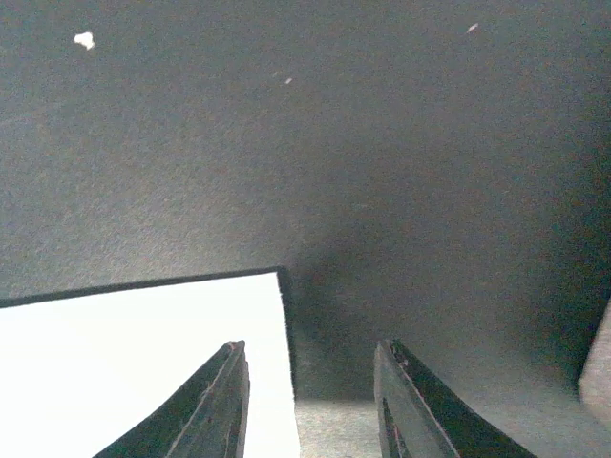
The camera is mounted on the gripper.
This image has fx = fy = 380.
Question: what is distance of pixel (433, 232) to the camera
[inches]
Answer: Around 4.6 in.

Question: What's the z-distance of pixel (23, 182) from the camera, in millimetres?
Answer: 121 mm, roughly.

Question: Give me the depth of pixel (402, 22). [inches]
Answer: The depth is 4.5 in.

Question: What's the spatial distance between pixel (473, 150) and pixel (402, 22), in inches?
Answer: Just about 1.8 in.

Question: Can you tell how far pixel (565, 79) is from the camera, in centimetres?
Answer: The camera is 11.4 cm from pixel (565, 79).

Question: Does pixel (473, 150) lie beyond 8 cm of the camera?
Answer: yep

